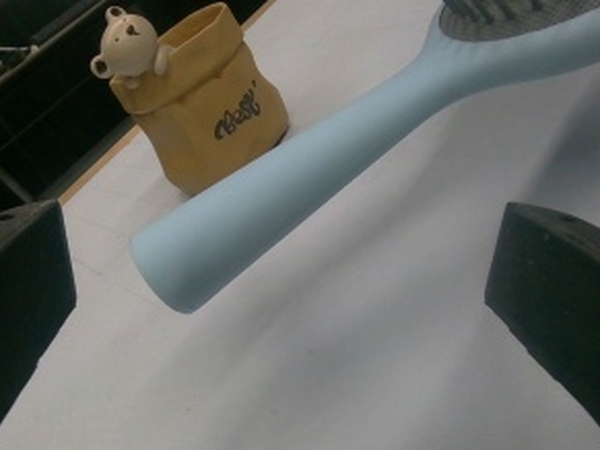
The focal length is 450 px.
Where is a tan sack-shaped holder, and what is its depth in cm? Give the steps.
Position in the image: (207, 110)
Edge pixels: (147, 134), (255, 66)
Span in the image = √((255 - 147)² + (134 - 66)²) = 128 px
Real span ≈ 7.0 cm
Distance = focal length × real span / span in the image = 450 × 7.0 / 128 = 24.6 cm
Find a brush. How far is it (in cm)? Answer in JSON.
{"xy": [502, 42], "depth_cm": 11.0}
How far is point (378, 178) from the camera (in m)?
0.199
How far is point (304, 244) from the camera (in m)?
0.194
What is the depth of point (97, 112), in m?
1.665
